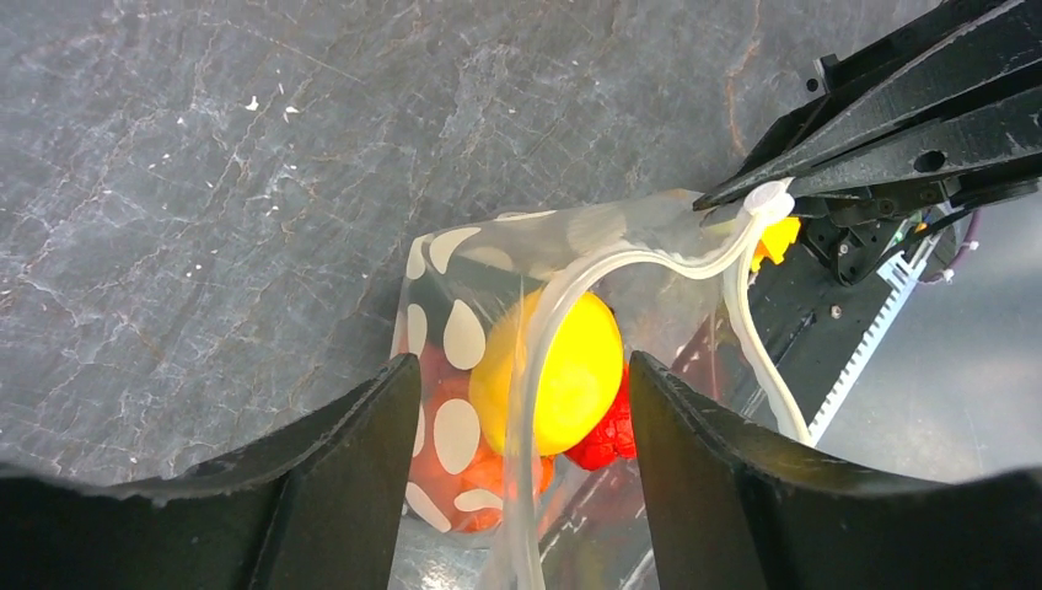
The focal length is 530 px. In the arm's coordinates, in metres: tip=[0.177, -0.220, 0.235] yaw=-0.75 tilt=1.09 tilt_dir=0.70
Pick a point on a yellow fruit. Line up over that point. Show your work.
Yellow fruit: at (580, 380)
Where the gripper would land: (451, 386)
Error right in the picture ≈ 0.043 m
Error up in the picture ≈ -0.001 m
Picture right, in the arm's axes = (cos(yaw), sin(yaw)) = (cos(-0.75), sin(-0.75)) = (0.732, -0.682)
Picture up, in the arm's axes = (-sin(yaw), cos(yaw)) = (0.682, 0.732)
Move = error right · picture right + error up · picture up = 0.043 · (0.732, -0.682) + (-0.001) · (0.682, 0.732) = (0.031, -0.030) m
Goal = tip + move = (0.177, -0.220) + (0.031, -0.030) = (0.208, -0.250) m
Distance to move = √(0.031² + (-0.030)²) = 0.043 m
Lined up to begin with (within 0.02 m)? 0.043 ≥ 0.02, so no
